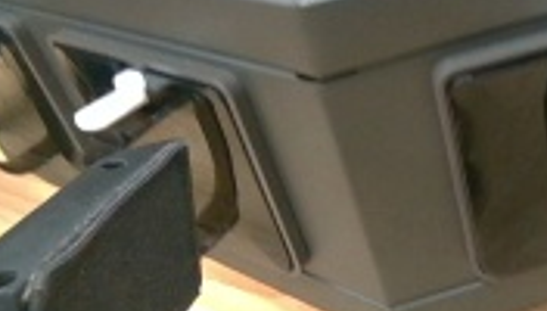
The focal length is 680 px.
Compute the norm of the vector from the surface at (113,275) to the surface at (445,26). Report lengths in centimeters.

10.3 cm

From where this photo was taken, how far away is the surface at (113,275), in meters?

0.079 m

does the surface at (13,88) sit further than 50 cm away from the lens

No

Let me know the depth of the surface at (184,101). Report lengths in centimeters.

20.0 cm

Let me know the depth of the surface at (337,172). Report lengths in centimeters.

18.2 cm

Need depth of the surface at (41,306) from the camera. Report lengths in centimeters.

6.7 cm

